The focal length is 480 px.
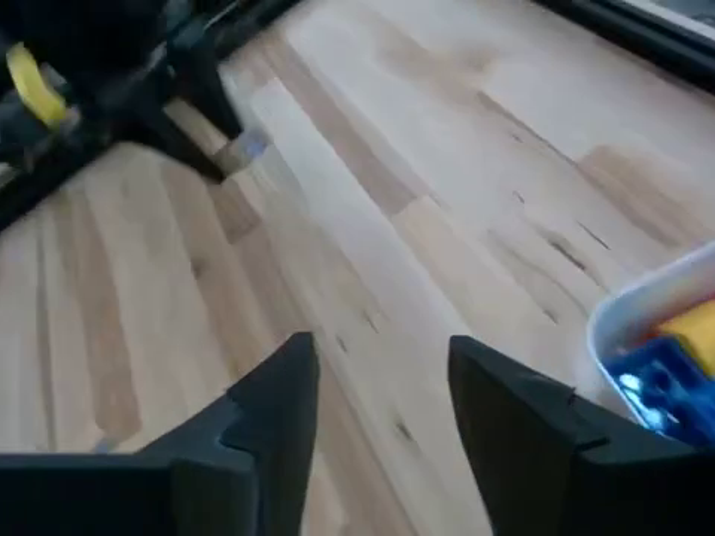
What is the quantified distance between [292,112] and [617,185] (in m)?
0.320

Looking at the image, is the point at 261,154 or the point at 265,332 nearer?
the point at 265,332

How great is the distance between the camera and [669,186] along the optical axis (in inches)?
12.52

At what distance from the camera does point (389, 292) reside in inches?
14.21

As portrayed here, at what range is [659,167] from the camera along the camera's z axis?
0.327 metres

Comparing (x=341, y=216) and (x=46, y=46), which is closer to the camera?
(x=46, y=46)

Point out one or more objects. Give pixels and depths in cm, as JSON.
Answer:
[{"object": "white tray", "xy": [691, 291], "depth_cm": 23.4}]

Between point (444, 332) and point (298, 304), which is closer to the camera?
point (444, 332)

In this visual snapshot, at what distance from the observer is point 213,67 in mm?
314

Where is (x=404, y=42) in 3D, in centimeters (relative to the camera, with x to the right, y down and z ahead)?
(4.7, -22.8, 49.0)

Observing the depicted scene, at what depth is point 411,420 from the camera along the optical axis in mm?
310

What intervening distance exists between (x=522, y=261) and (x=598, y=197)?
6.8 cm

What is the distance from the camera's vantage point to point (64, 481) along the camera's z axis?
0.034 meters

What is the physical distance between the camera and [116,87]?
0.903 feet

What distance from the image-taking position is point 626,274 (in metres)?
0.303

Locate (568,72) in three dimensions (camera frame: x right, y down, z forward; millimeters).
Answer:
(169, -157, 393)

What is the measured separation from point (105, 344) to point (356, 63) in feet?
1.241

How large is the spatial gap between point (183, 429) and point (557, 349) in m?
0.277
